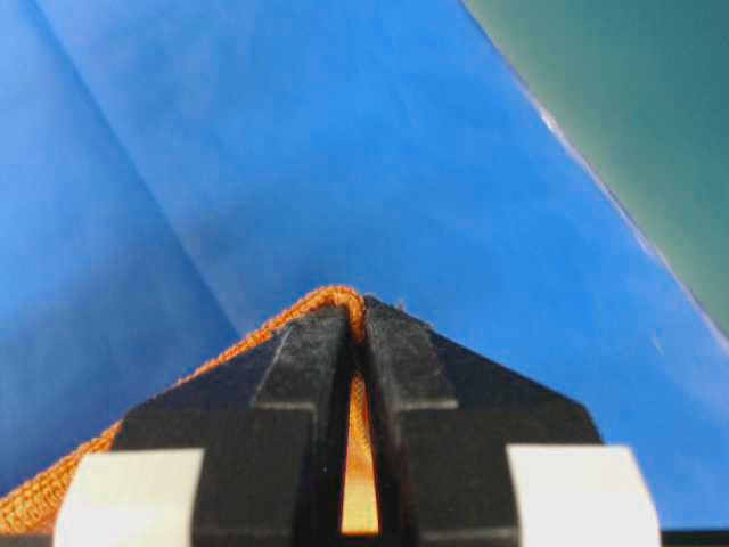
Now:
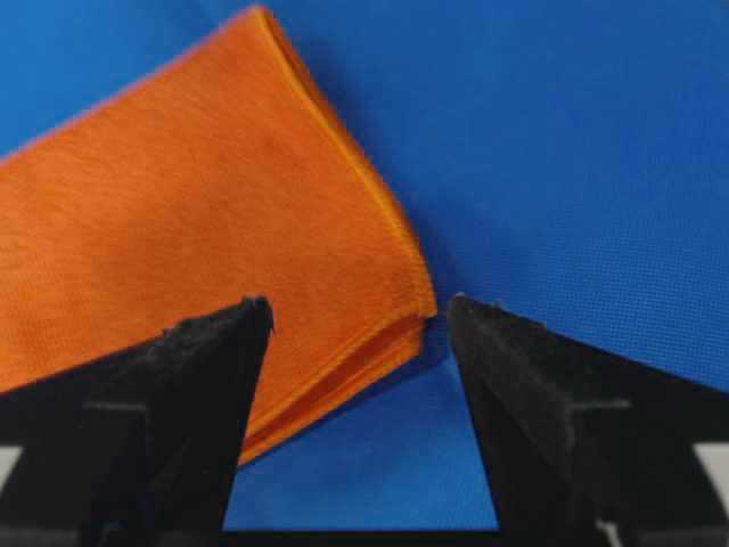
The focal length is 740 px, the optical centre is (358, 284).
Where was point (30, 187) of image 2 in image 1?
out of view
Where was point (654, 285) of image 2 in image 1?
hidden
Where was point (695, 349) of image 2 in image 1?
hidden
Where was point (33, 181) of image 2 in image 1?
out of view
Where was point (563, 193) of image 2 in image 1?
hidden
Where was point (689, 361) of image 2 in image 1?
hidden
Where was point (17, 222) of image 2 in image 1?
out of view
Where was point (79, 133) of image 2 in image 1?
out of view
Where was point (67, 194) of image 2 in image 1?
out of view
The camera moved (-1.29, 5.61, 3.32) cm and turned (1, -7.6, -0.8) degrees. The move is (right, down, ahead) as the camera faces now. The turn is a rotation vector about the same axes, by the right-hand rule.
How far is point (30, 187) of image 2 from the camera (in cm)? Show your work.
Same point in image 1: out of view, so can't triangulate
Depth by eye ~ 27.2 cm
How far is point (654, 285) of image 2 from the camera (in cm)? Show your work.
Same point in image 1: hidden, so can't triangulate
Depth by eye ~ 24.1 cm
